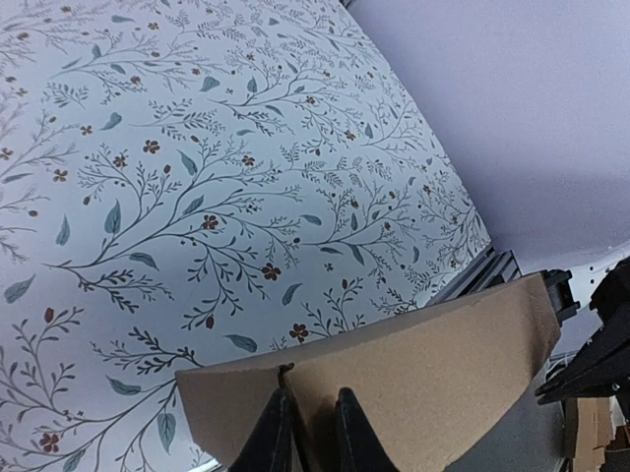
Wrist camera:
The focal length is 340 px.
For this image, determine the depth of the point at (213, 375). roughly 14.1 cm
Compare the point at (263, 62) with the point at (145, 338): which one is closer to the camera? the point at (145, 338)
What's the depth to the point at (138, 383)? roughly 21.3 cm
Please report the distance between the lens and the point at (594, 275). roughly 35.6 cm
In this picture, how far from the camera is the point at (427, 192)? roughly 52.4 cm
